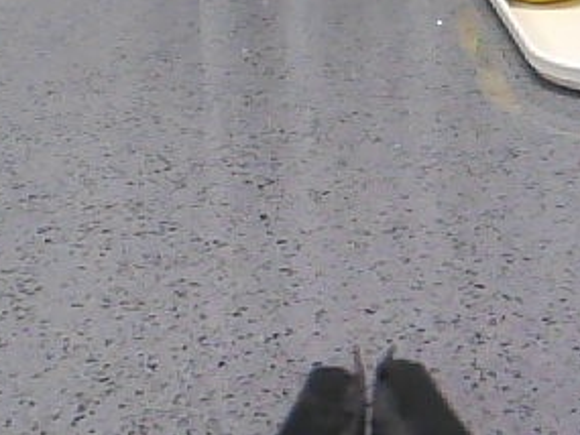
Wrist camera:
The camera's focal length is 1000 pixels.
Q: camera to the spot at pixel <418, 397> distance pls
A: 4.2 inches
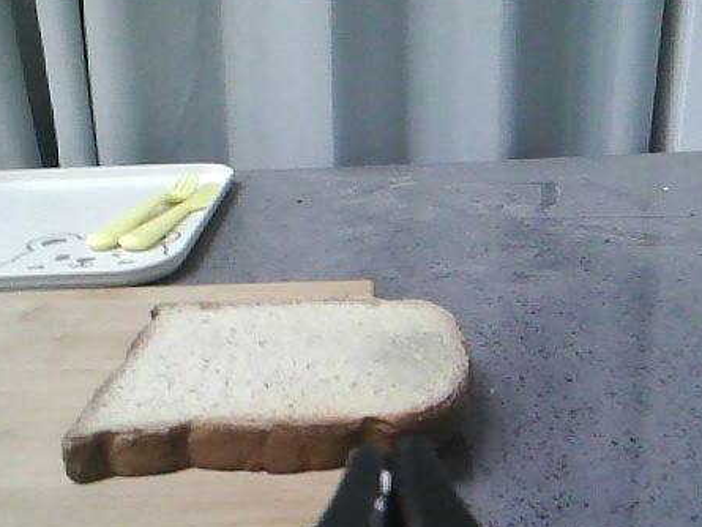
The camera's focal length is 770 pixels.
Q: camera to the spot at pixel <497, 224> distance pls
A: 21.8 inches
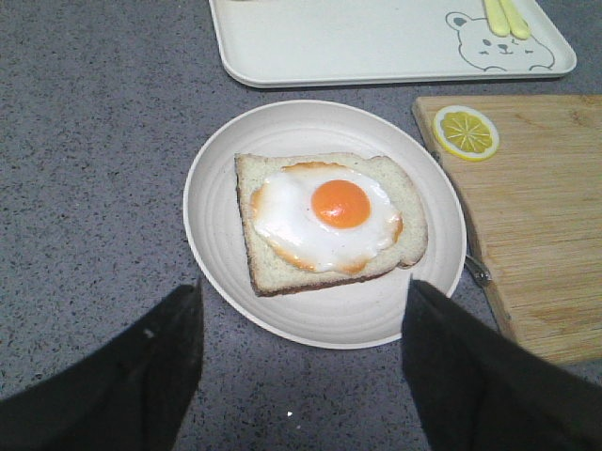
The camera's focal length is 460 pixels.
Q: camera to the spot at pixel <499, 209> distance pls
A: 14.2 inches
